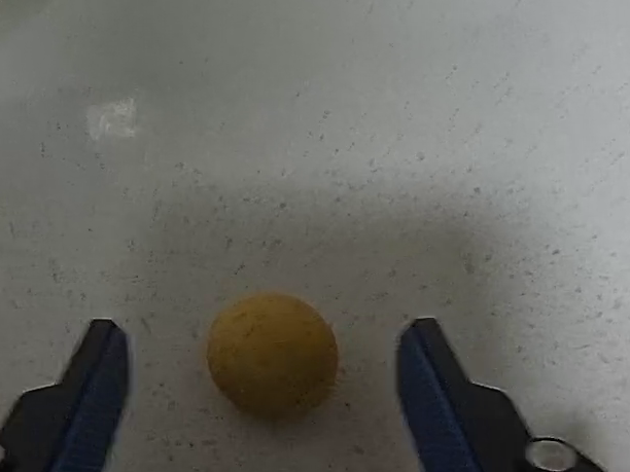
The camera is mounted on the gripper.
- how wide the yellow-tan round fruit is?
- I'd put it at 2.8 cm.
